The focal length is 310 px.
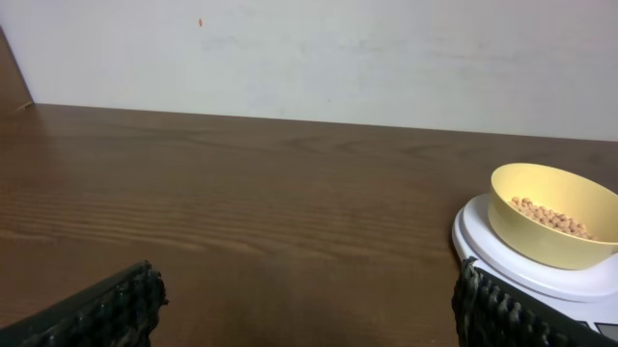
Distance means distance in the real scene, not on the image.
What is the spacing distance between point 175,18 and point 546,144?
70.8cm

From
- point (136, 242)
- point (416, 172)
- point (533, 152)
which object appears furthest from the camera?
point (533, 152)

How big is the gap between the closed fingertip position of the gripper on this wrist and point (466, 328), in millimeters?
49

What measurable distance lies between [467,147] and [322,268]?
0.389m

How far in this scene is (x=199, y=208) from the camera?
1.215 feet

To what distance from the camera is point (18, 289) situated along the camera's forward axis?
26.5 centimetres

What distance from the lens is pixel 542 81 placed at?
56.2 cm

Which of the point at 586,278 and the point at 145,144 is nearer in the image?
the point at 586,278

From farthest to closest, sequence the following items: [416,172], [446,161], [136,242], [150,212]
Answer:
[446,161] > [416,172] > [150,212] > [136,242]

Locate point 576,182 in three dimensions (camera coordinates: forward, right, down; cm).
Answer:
(31.5, 26.9, 0.9)

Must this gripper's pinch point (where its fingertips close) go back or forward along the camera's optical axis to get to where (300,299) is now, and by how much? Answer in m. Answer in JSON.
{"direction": "forward", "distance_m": 0.179}

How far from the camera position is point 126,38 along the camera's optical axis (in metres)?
0.541

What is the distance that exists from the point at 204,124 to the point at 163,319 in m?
0.389

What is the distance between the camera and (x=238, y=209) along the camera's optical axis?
0.373 m

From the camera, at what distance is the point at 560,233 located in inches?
9.58

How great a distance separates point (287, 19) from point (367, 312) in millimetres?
462

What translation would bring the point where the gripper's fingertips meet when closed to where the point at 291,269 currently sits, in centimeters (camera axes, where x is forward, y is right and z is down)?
(20.6, -1.9, 5.8)

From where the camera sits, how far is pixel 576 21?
51.1cm

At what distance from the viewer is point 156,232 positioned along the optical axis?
0.332 metres

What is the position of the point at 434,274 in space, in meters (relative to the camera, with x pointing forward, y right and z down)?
(0.308, 0.120, 0.099)

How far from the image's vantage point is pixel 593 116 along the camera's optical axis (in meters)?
0.593

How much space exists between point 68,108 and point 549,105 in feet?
3.003

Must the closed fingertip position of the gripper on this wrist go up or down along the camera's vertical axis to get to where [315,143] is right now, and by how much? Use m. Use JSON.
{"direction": "up", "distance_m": 0.086}

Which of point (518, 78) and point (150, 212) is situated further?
point (518, 78)

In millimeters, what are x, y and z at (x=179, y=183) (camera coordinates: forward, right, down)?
(410, -174, 12)

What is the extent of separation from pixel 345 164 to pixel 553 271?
281 millimetres

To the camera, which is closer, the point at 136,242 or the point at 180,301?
the point at 180,301
